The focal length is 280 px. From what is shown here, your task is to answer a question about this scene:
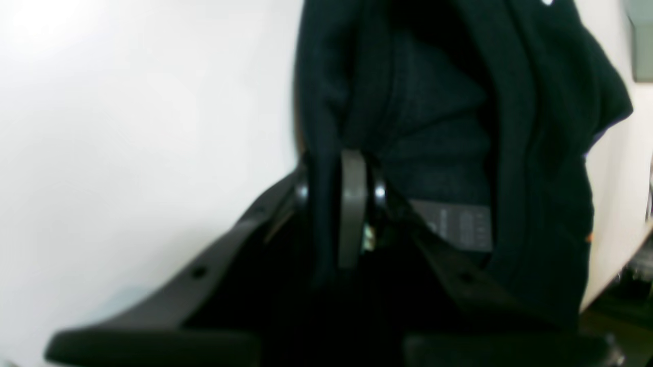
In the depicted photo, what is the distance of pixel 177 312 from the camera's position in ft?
0.169

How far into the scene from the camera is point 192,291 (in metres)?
0.056

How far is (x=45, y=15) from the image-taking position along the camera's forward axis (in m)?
0.085

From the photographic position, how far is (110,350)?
0.123 ft

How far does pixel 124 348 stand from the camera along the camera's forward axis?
0.038 meters

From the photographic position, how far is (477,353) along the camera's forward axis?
0.128ft

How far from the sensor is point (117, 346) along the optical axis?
1.49 inches

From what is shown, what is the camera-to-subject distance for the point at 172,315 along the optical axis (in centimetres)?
5.1
